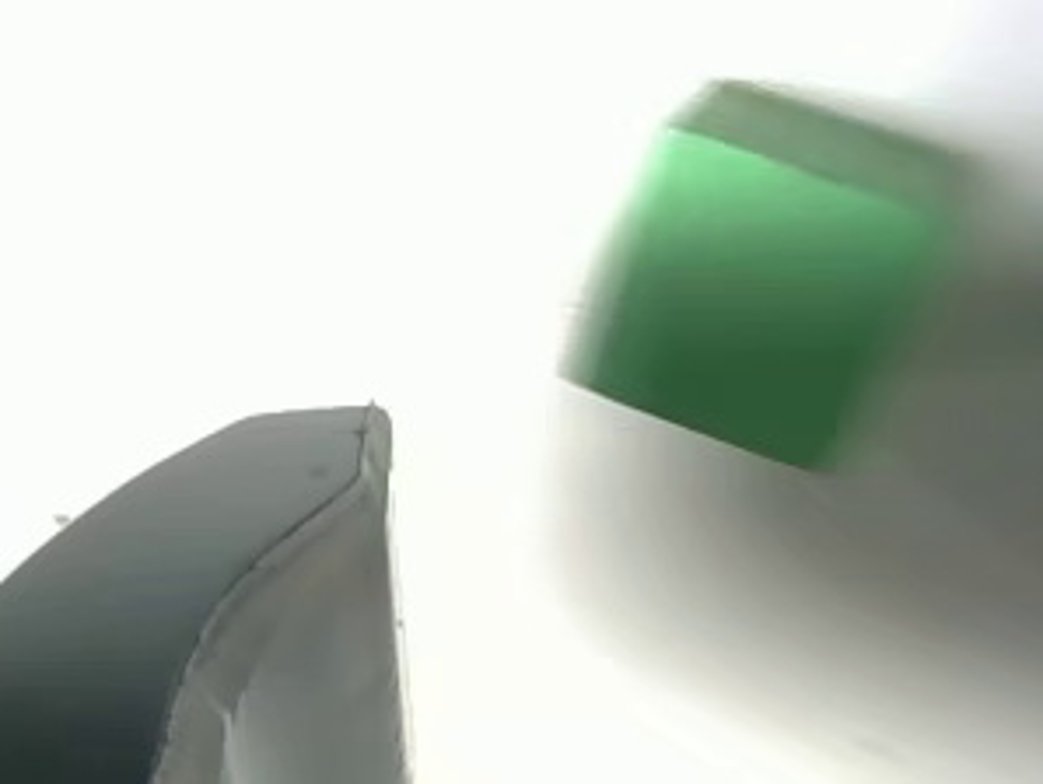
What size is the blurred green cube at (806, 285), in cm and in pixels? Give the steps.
Real size: about 4.0 cm
Opposite edges: (622, 216), (910, 324)
Apparent size = sqrt((910 - 622)^2 + (324 - 216)^2) = 308 px
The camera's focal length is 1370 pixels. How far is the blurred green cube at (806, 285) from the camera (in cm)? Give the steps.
Distance from the camera = focal length * real size / apparent size = 1370 * 4.0 / 308 = 17.8 cm
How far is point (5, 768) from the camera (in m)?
0.082
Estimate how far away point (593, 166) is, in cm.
22.3
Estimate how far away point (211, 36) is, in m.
0.236
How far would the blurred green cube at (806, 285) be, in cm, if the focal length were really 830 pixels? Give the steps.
Distance from the camera = focal length * real size / apparent size = 830 * 4.0 / 308 = 10.8 cm
